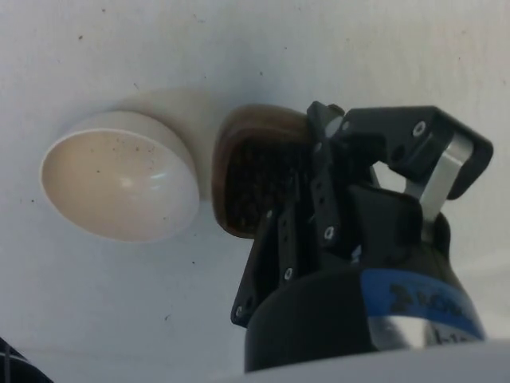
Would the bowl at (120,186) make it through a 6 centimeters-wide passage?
No
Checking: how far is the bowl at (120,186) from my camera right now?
About 42.4 centimeters
